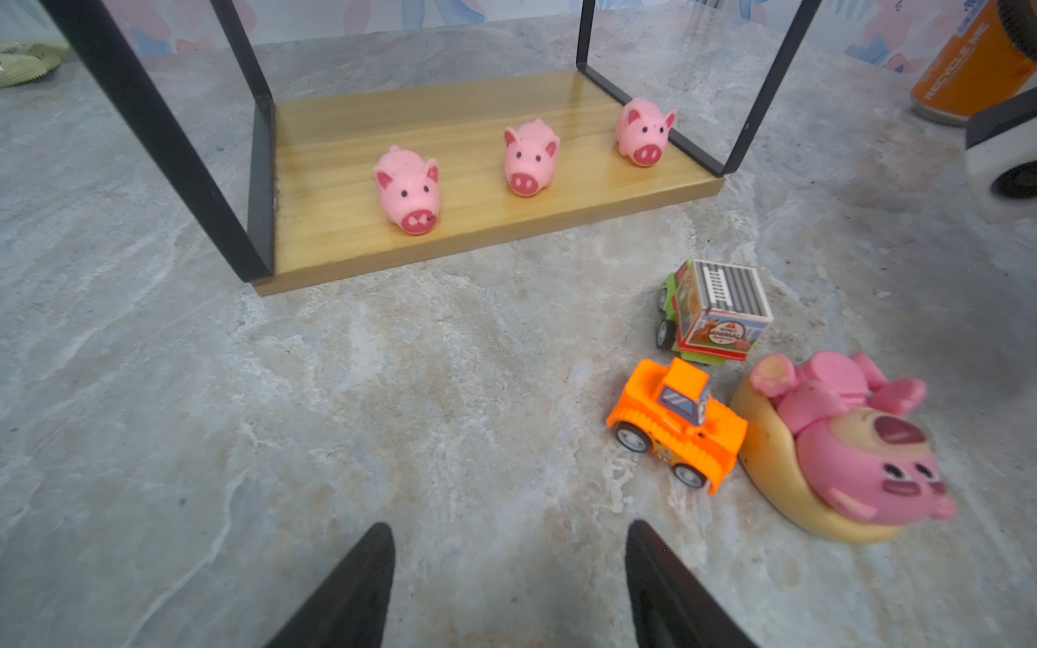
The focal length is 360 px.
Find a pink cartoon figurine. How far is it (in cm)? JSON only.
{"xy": [642, 127], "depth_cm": 23.5}
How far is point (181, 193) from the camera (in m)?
0.13
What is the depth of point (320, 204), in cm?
21.1
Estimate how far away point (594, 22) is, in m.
0.50
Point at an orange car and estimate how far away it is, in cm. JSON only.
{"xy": [667, 414], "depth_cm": 12.7}
